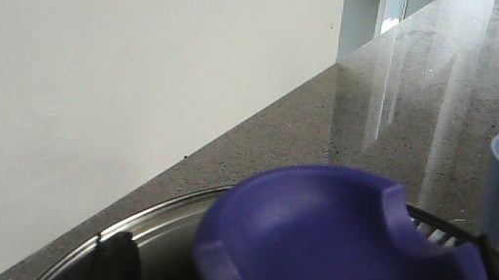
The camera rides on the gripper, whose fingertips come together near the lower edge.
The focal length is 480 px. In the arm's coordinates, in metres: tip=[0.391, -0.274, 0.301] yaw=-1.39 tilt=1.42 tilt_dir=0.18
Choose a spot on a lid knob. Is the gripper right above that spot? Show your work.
Lid knob: pixel (340, 276)
Spot straight below the gripper: (295, 271)
Error right in the picture ≈ 0.010 m
Error up in the picture ≈ -0.004 m
Picture right, in the arm's axes = (cos(yaw), sin(yaw)) = (cos(-1.39), sin(-1.39)) = (0.180, -0.984)
Picture up, in the arm's axes = (-sin(yaw), cos(yaw)) = (0.984, 0.180)
Move = error right · picture right + error up · picture up = 0.010 · (0.180, -0.984) + (-0.004) · (0.984, 0.180) = (-0.002, -0.011) m
Goal = tip + move = (0.391, -0.274) + (-0.002, -0.011) = (0.389, -0.285) m
Distance to move = √((-0.002)² + (-0.011)²) = 0.011 m
Lined up (within 0.02 m)? 0.011 < 0.02, so yes
